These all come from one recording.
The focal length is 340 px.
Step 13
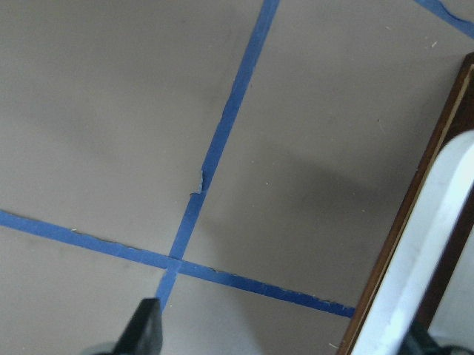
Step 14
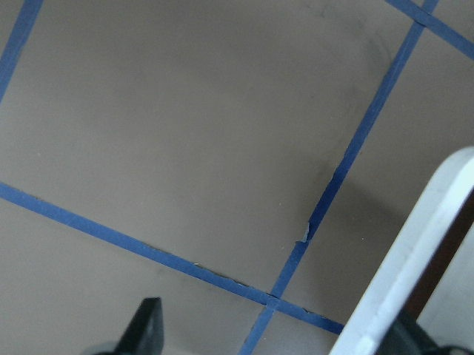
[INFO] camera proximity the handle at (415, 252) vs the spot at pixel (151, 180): the handle at (415, 252)
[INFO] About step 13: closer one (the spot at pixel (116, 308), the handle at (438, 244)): the handle at (438, 244)
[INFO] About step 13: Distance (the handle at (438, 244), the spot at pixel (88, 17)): 21.9 centimetres
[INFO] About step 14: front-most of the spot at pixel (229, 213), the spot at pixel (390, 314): the spot at pixel (390, 314)
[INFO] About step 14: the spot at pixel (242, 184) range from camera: 25.3 centimetres
